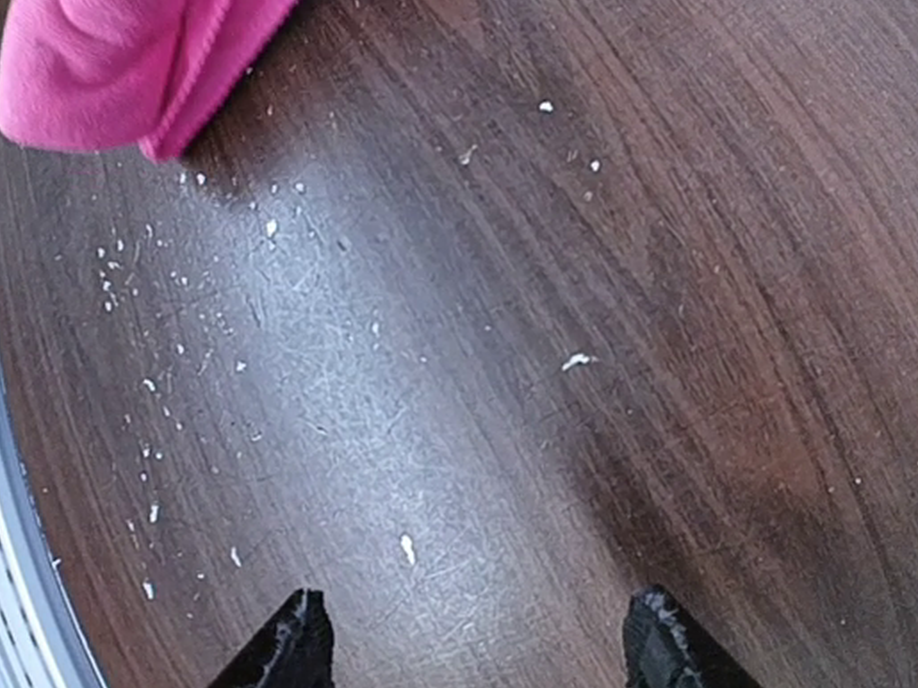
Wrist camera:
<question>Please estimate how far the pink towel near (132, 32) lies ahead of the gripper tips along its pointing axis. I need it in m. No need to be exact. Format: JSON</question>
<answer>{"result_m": 0.11}</answer>
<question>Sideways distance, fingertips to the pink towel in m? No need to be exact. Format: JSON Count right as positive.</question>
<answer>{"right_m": -0.10}</answer>
